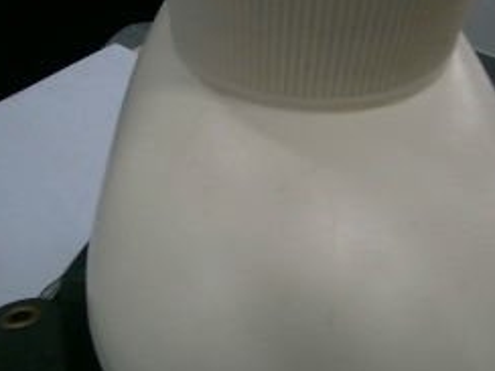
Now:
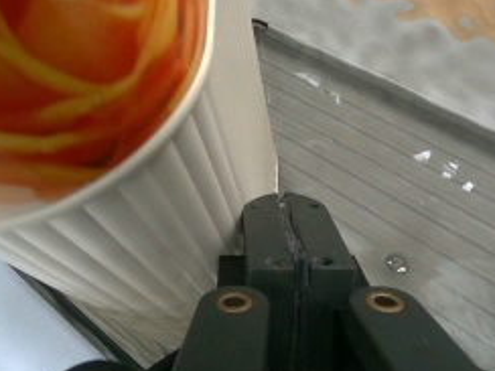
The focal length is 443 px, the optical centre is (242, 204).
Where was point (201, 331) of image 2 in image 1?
on the gripper
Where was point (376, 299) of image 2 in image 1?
on the gripper
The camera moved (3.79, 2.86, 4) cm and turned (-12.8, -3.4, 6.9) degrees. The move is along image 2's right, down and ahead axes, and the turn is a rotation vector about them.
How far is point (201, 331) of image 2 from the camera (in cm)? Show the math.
In image 1: it moves with the camera, so can't triangulate
Depth ≈ 6.4 cm
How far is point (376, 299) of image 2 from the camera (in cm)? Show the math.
In image 1: it moves with the camera, so can't triangulate
Depth ≈ 7.2 cm
